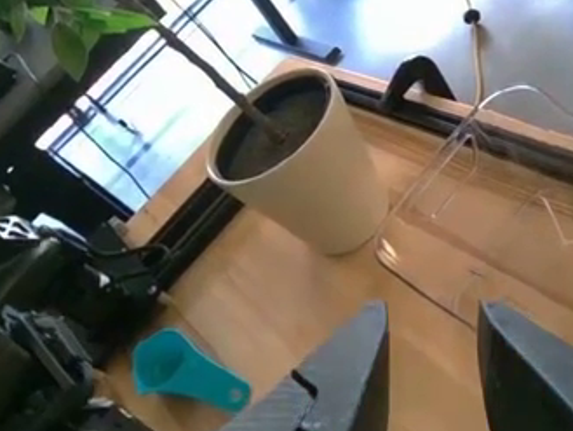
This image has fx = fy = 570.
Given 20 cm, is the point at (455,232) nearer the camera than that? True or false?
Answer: False
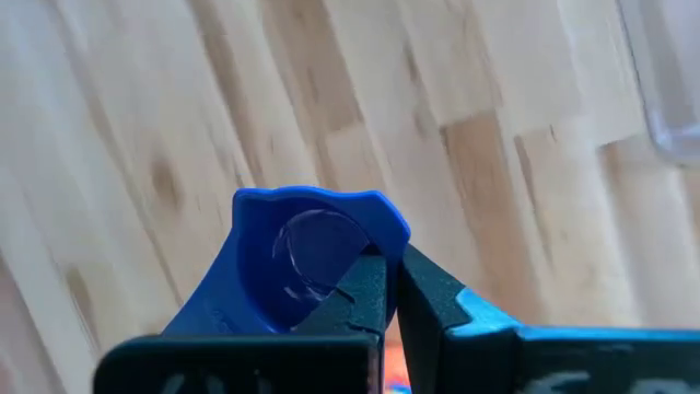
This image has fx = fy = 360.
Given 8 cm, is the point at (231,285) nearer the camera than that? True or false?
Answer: False
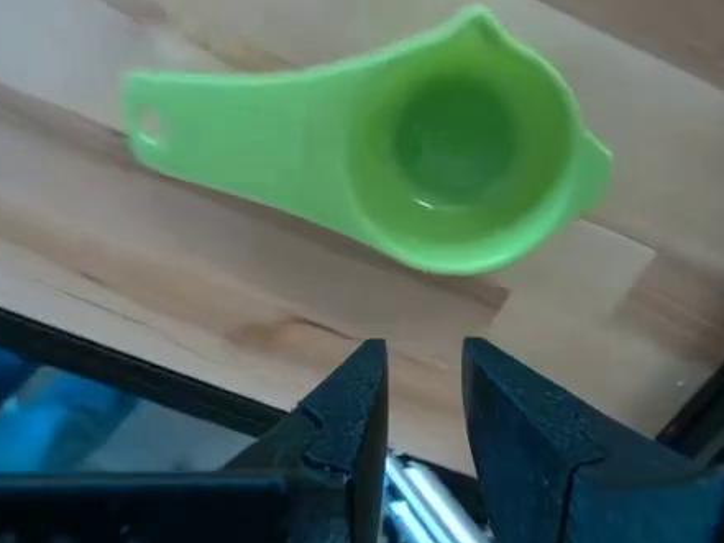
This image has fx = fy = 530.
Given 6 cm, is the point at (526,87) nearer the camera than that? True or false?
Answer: False
